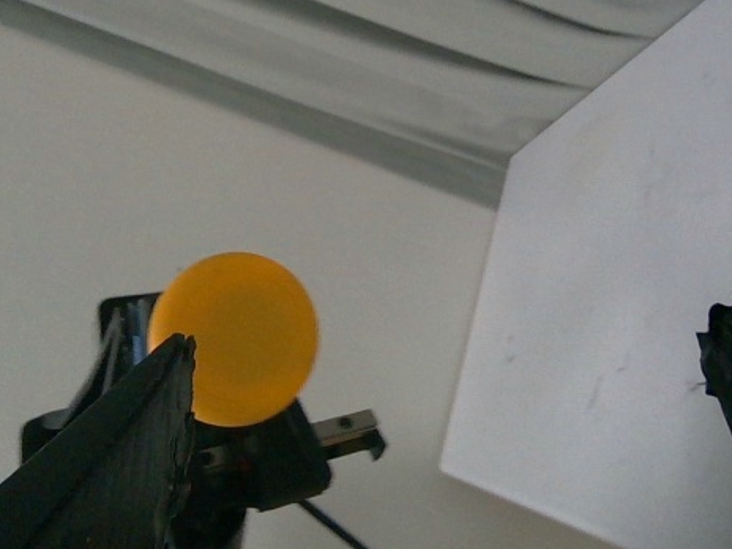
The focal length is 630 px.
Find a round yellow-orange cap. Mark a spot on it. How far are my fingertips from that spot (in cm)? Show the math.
Where the fingertips would meet: pixel (423, 336), depth ≈ 10.0 cm
Round yellow-orange cap: pixel (243, 306), depth ≈ 14.2 cm
Forward = object depth − fingertip depth = 14.2 − 10.0 = 4.2 cm
Right of the fingertips ≈ -3.7 cm
Down from the fingertips ≈ 0.3 cm
Straight-line distance = √(forward² + right² + down²) = √(4.2² + (-3.7)² + 0.3²) = 5.6 cm
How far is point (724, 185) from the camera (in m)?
0.476
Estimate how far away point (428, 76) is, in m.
0.790
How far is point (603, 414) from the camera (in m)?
0.534
